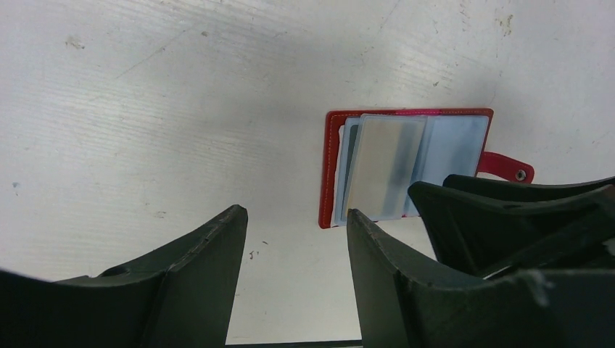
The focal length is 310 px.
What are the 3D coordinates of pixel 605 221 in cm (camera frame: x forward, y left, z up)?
(13.3, -12.9, -1.9)

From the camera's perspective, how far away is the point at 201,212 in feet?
0.798

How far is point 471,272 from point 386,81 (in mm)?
149

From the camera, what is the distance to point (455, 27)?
0.242 m

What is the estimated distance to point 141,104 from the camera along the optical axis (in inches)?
7.89

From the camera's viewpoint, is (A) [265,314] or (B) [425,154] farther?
(A) [265,314]

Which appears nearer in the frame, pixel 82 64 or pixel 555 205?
pixel 555 205

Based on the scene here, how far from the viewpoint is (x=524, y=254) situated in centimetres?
16.4

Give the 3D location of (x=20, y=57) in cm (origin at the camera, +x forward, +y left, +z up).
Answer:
(17.3, 15.9, 6.7)

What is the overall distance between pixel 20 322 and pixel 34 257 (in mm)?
244

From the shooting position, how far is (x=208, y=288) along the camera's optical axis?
9.5 cm

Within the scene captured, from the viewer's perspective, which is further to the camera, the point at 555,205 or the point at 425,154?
the point at 425,154

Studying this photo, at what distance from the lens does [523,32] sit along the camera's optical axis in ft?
0.861

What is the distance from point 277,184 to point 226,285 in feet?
0.465

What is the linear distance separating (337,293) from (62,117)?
275mm

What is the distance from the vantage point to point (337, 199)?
274 mm

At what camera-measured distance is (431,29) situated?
0.237m
